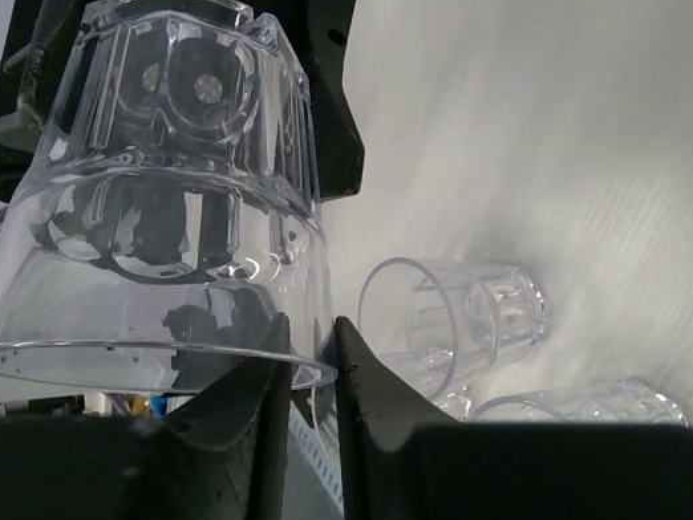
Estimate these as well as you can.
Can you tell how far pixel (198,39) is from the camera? 13.0 centimeters
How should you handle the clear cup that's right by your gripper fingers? Grip its rim gently and move slowly, so that it doesn't crack or slip.
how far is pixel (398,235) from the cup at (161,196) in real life 32.3 centimeters
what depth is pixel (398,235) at 42.7 centimeters
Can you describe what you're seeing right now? I see a clear, faceted cup close to the camera by my dark gripper fingers, other transparent cups on their sides on a whitish surface, and some dark equipment behind the nearest cup.
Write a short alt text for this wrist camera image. Black gripper fingers at the rim of a large-looking clear cup, with more clear cups lying on a pale surface.
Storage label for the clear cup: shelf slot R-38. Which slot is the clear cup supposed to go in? Slot R-38
